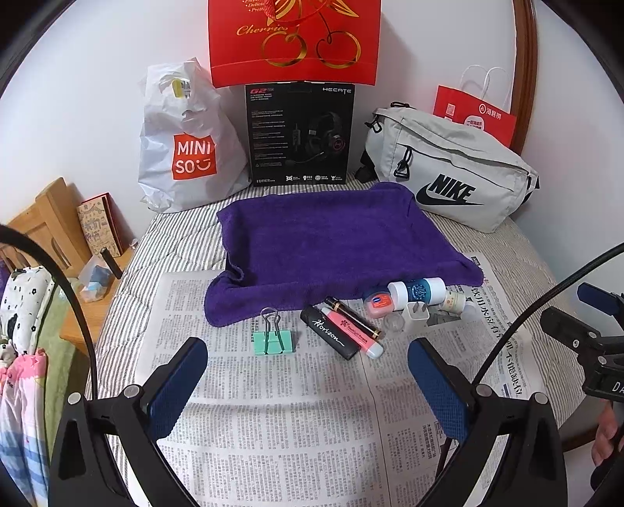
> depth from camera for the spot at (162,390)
65 mm
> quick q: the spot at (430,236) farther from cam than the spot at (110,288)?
No
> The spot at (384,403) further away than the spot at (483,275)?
No
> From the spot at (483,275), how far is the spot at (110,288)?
879 mm
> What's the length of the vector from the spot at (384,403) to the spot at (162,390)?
211 mm
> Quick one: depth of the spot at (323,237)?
378 mm
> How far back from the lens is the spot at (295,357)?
250 mm
